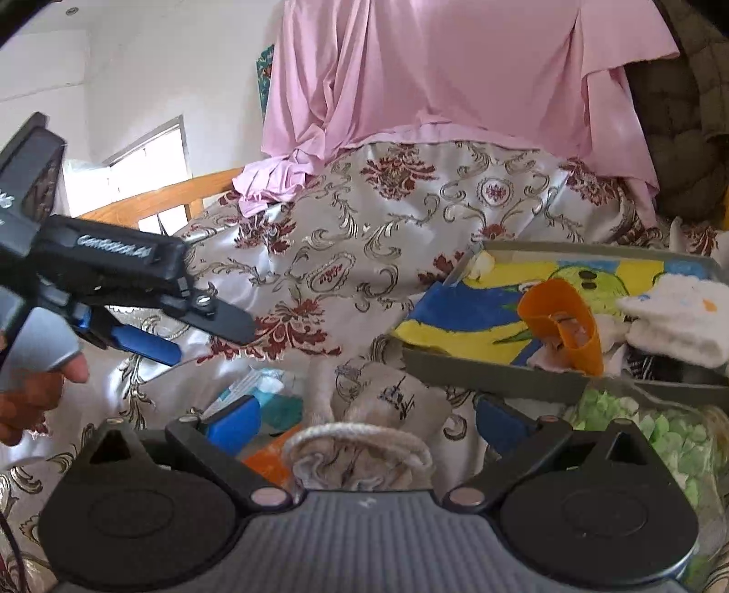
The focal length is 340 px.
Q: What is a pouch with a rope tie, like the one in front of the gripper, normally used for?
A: It is normally used for holding and carrying small items.
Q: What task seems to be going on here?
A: Picking up or sorting items on a bed.
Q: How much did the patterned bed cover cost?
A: Can't tell from the photo.
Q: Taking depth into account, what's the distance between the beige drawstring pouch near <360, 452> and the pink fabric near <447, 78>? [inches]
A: 38.0 in
